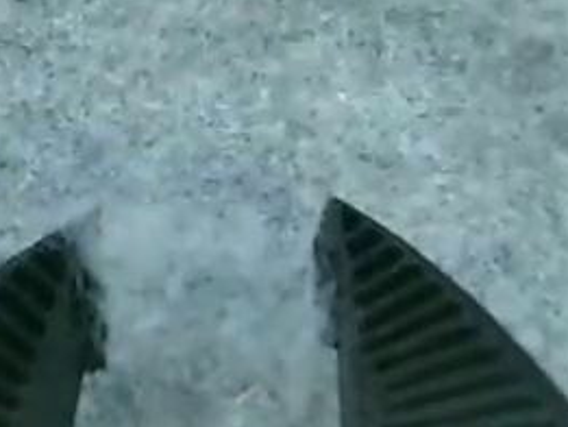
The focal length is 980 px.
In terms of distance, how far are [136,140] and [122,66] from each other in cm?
1.0

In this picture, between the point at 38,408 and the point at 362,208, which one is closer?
the point at 38,408

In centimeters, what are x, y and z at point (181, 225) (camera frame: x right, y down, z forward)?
(-1.4, 0.2, 13.2)

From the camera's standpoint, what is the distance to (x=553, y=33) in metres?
0.133

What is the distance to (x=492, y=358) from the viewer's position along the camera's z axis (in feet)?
0.352

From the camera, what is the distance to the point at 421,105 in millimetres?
133

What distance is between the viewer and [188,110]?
0.429 feet

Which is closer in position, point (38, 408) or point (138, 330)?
point (38, 408)

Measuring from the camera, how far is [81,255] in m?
0.126

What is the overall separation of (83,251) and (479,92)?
0.184 ft

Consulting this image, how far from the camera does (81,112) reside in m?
0.130

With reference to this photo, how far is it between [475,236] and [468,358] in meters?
0.030

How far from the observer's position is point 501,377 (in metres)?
0.105

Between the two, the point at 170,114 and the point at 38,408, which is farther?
the point at 170,114

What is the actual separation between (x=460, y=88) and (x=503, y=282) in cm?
2.6

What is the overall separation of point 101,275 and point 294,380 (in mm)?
29

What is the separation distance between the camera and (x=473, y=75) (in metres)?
0.133

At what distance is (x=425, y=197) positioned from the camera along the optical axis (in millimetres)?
134

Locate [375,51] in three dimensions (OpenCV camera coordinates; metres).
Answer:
(0.012, -0.022, 0.132)

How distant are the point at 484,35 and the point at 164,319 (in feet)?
0.186

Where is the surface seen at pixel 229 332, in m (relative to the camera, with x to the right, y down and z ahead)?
(-0.007, 0.016, 0.133)
